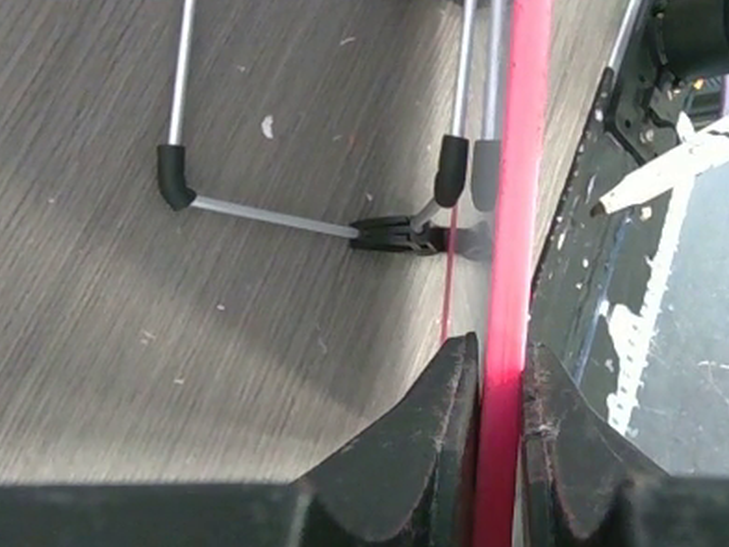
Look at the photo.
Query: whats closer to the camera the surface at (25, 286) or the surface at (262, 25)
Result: the surface at (25, 286)
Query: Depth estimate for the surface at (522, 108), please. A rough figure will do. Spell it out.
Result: thirteen centimetres
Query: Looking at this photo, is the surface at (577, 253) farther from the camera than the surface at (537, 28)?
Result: yes
